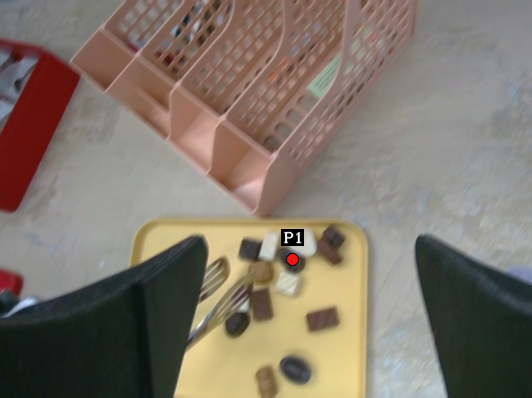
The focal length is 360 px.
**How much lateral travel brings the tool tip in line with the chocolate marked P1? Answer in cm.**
left: 2.3

